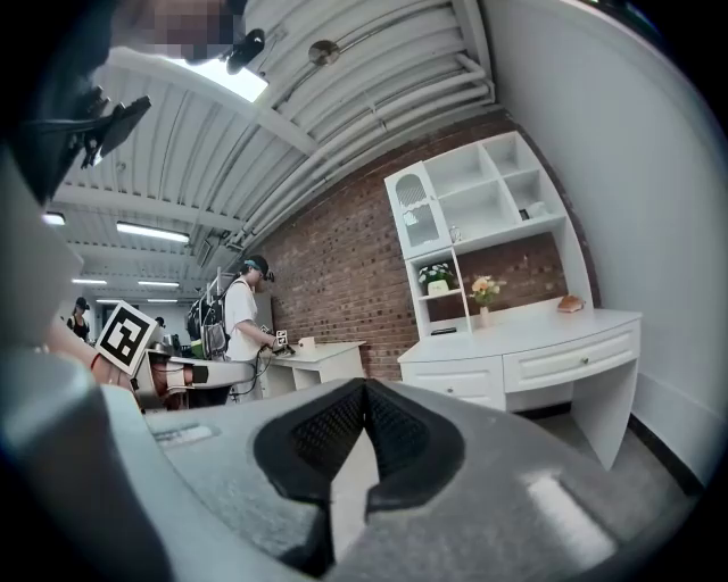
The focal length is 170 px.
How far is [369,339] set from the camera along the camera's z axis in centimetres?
152.5

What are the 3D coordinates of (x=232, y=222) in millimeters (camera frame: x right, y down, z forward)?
(-2241, -1217, 2391)

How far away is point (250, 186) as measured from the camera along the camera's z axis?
1931 mm

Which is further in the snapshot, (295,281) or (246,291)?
(295,281)

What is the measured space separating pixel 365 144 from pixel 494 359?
2.001m

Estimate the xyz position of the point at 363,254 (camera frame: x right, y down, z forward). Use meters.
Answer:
(-0.003, -0.371, 1.593)

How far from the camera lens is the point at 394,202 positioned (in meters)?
1.088

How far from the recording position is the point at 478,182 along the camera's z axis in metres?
1.003

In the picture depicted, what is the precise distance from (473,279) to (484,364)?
0.766m

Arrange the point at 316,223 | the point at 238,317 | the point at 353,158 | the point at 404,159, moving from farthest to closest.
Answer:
the point at 316,223 → the point at 353,158 → the point at 404,159 → the point at 238,317

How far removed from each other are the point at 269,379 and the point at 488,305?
6.425ft

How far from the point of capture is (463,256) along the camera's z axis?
3.673 ft

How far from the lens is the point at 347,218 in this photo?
1717 millimetres

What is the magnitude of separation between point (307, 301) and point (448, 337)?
1593mm

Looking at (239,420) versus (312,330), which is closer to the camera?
(239,420)

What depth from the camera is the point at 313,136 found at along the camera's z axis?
4.881 ft

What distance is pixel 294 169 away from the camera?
1870 millimetres

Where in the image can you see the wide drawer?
(573,359)
